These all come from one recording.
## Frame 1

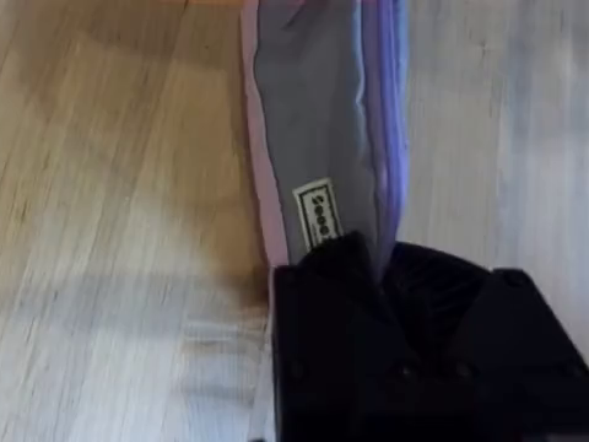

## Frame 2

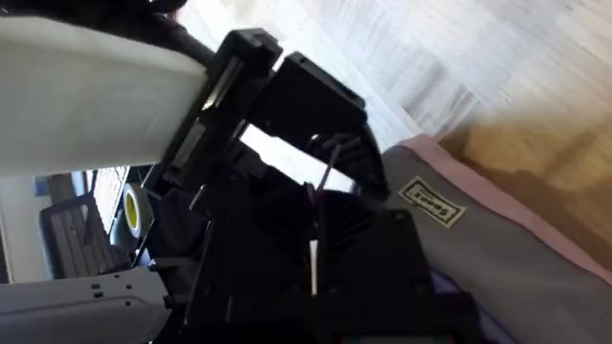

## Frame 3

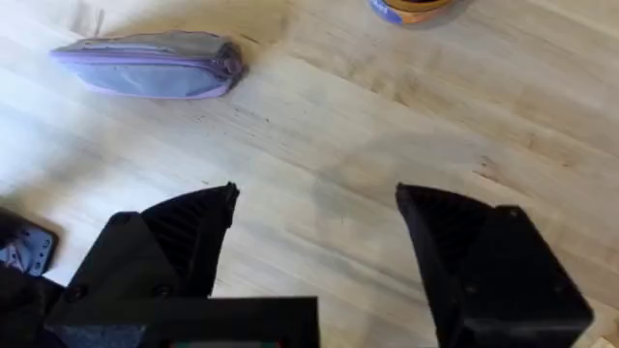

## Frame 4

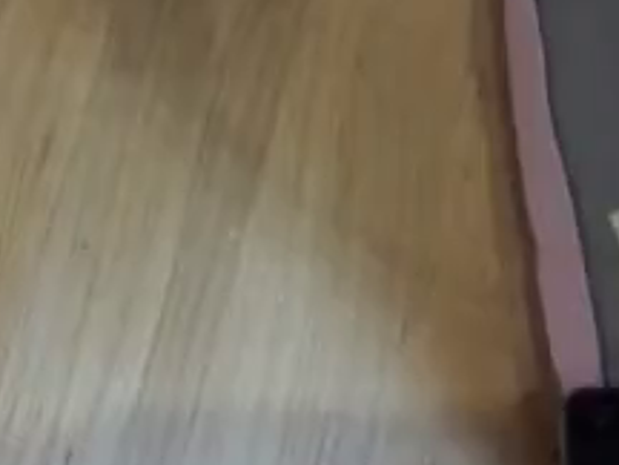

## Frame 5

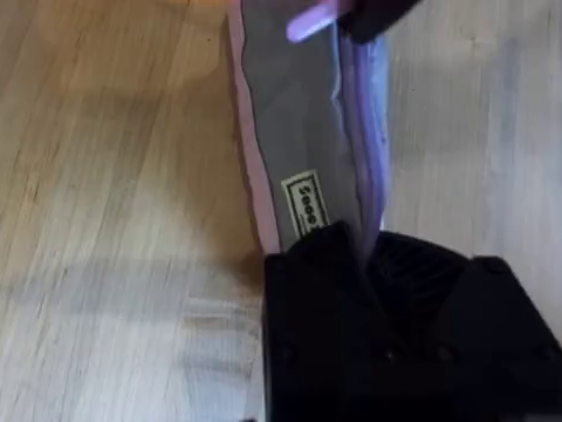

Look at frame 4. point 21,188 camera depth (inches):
11
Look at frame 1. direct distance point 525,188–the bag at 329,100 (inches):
7
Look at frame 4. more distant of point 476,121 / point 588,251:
point 476,121
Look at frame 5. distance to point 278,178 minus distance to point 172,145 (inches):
-2
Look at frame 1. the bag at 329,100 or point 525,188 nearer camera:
bag at 329,100
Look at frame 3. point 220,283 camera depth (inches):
20
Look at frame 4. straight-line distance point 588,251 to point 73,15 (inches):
6
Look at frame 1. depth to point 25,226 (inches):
10
